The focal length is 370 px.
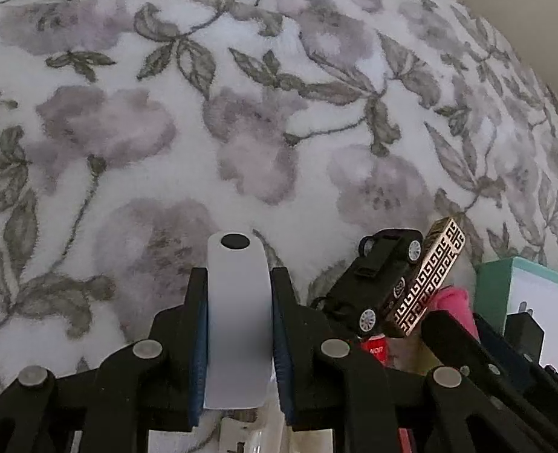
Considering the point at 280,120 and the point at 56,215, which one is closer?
the point at 56,215

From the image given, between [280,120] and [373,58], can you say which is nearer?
[280,120]

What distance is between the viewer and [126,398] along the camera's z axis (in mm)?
65

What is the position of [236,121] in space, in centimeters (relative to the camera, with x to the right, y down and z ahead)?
(-2.2, -5.4, 18.6)

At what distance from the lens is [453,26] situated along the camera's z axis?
298mm

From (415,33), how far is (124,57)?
233 millimetres

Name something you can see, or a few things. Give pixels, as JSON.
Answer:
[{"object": "clear hair clip", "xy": [273, 452]}, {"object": "white band", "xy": [237, 313]}]

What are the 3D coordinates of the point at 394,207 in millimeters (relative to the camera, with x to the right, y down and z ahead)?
(69, -10, 215)

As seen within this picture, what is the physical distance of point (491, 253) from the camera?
244mm

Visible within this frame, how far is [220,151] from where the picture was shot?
17.9 cm

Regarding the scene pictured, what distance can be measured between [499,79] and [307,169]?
0.267 metres

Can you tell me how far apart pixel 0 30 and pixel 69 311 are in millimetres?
153

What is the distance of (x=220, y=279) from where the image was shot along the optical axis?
106 mm

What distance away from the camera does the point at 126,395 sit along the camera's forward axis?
6.6 cm

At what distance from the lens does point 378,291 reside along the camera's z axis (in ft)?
0.544

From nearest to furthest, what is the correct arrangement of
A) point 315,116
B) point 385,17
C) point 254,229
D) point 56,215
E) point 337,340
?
point 337,340 < point 56,215 < point 254,229 < point 315,116 < point 385,17

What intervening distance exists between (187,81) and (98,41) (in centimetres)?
5.5

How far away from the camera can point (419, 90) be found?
243 mm
